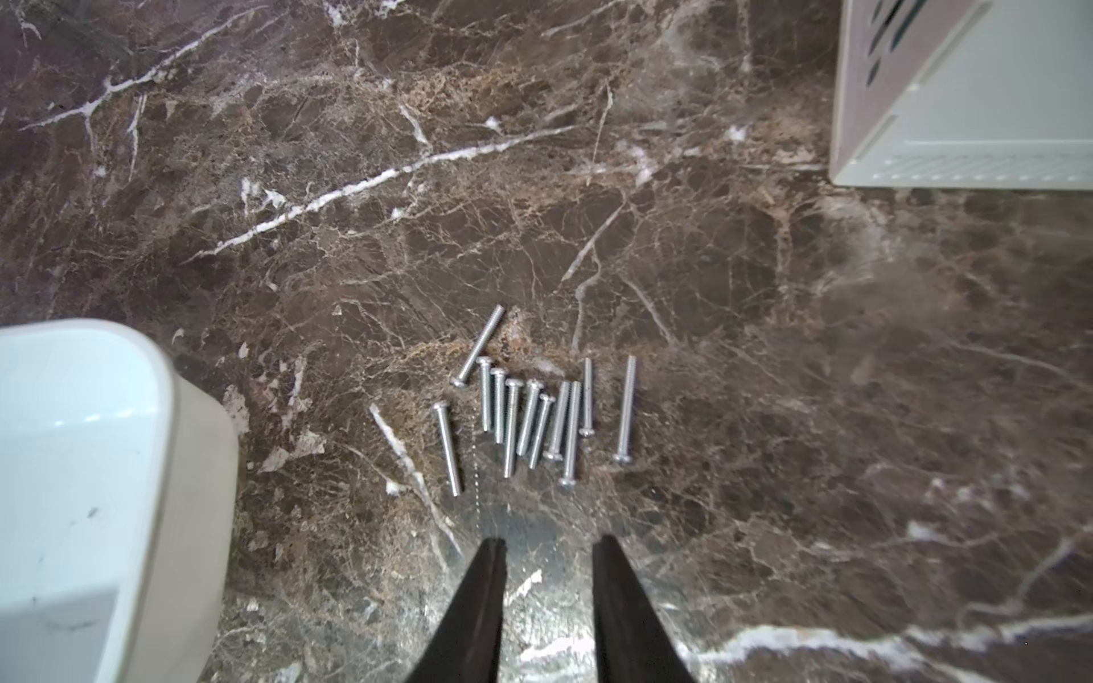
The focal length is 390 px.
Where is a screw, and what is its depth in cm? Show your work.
Location: (498, 309)
Opposite edges: (455, 386), (504, 308)
Size in the image = √((504 − 455)² + (386 − 308)²) = 92 px
Actual size ≈ 4.3 cm
Depth = focal length × actual size ÷ size in the image = 390 × 4.3 ÷ 92 = 18.2 cm
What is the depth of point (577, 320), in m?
0.185
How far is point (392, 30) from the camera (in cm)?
24.5
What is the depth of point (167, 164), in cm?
28.8
